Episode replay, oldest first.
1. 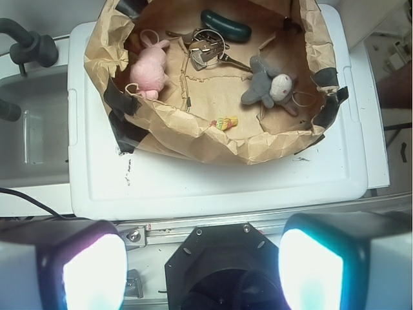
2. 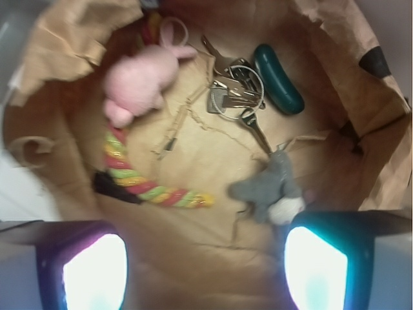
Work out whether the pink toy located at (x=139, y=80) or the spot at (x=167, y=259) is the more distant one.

I'd go with the spot at (x=167, y=259).

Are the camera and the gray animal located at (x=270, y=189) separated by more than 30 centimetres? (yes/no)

no

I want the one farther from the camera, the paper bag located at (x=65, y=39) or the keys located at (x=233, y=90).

My answer is the keys.

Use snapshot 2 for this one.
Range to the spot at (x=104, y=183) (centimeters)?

The camera is 18.8 centimetres from the spot at (x=104, y=183).

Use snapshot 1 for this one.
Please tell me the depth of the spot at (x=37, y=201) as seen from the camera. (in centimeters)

It's 30.3 centimetres away.

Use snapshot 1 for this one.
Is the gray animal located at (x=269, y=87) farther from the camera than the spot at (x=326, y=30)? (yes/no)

yes

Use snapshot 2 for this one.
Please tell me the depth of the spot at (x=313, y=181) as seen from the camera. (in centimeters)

Estimated at 21.7 centimetres.

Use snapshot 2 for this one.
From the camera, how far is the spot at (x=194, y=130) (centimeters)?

Around 21.2 centimetres.

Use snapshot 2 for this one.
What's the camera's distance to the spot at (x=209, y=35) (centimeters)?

About 19.9 centimetres from the camera.

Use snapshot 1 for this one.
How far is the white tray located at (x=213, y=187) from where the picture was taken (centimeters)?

Somewhere near 29.5 centimetres.

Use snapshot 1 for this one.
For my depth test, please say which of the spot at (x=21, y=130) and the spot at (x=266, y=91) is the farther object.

The spot at (x=21, y=130) is deeper.

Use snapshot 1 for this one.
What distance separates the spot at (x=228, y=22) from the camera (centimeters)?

About 28.4 centimetres.

